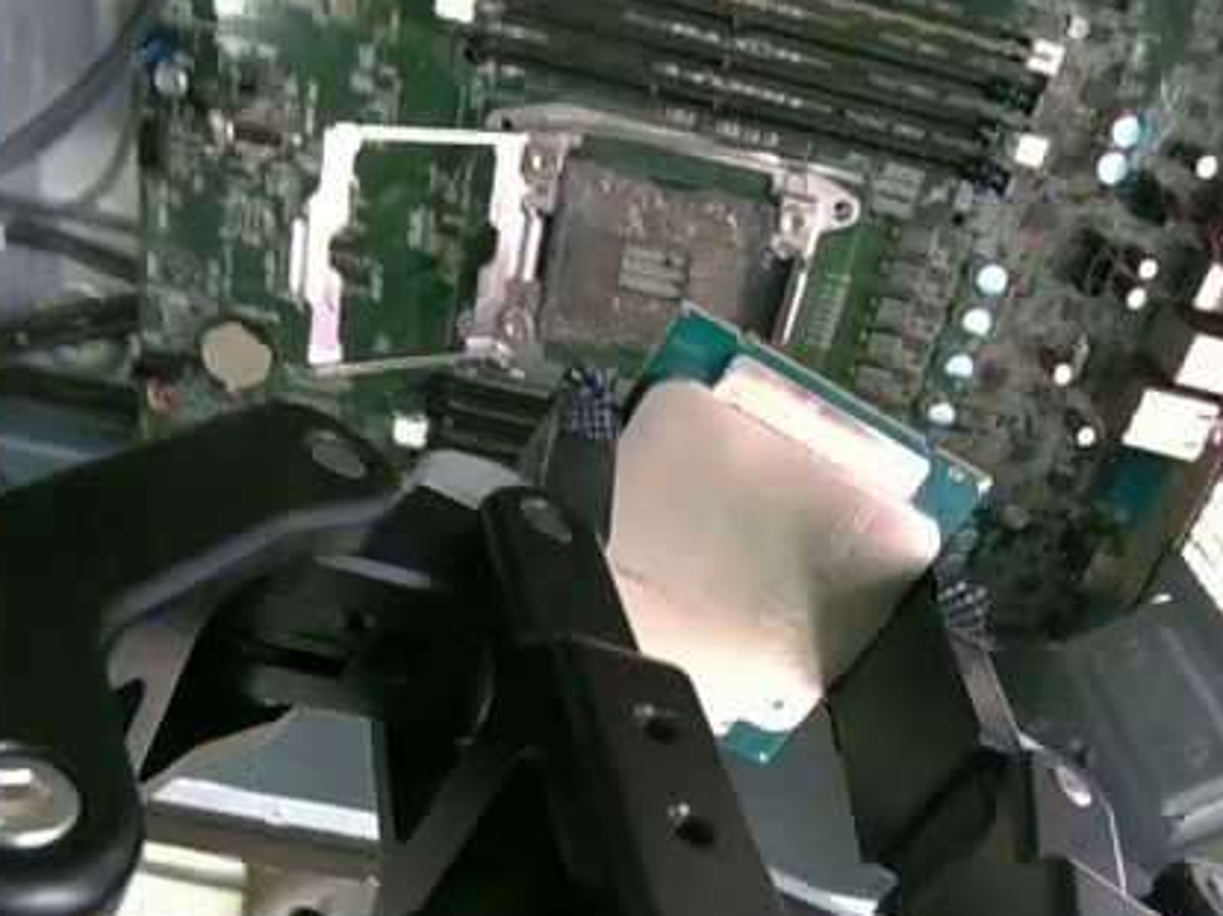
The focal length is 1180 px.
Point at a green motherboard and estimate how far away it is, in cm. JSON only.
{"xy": [452, 163], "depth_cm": 31.7}
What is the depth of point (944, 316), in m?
0.34
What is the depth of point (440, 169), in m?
0.32
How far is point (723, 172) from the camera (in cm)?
31.6
